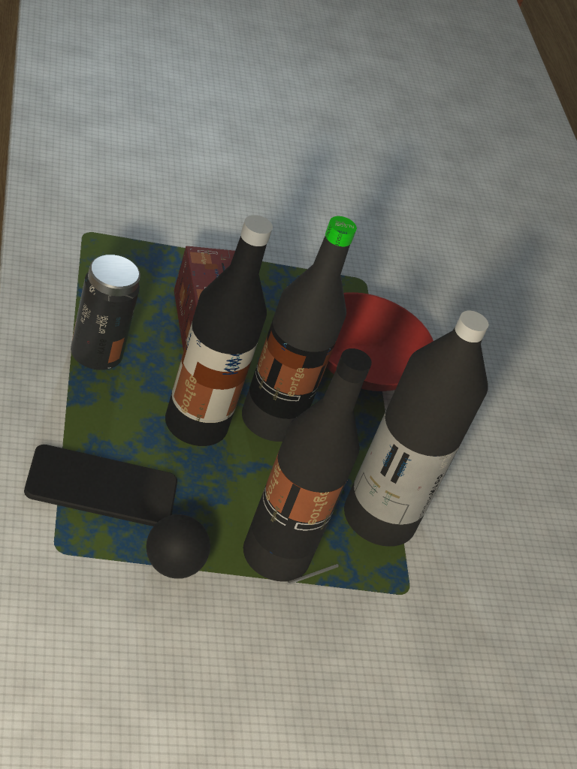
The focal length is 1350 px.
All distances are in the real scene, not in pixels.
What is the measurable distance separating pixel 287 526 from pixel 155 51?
3.391 ft

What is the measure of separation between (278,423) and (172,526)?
24.4cm

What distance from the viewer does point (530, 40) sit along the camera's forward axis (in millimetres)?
2513

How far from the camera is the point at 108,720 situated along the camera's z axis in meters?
1.279

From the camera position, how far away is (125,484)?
1.480 meters

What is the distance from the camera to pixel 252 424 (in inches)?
62.79

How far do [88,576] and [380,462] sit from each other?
334 mm

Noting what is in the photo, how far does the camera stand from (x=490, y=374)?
1.792 metres

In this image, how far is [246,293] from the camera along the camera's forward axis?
4.670ft

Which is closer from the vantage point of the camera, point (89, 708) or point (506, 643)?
point (89, 708)

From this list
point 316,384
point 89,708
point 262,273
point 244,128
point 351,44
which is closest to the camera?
point 89,708

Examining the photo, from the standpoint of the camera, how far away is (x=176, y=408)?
154.2 cm

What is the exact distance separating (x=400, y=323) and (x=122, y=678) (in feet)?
2.157

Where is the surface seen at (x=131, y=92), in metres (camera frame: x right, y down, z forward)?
(-0.239, -0.442, 2.042)

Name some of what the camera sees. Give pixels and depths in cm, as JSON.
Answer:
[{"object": "jar", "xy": [105, 312], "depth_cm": 153.4}]

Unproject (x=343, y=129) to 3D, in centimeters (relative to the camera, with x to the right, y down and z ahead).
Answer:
(8.7, -40.2, 212.5)

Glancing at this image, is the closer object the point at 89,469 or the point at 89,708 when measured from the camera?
the point at 89,708

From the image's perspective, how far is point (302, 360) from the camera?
4.943 ft
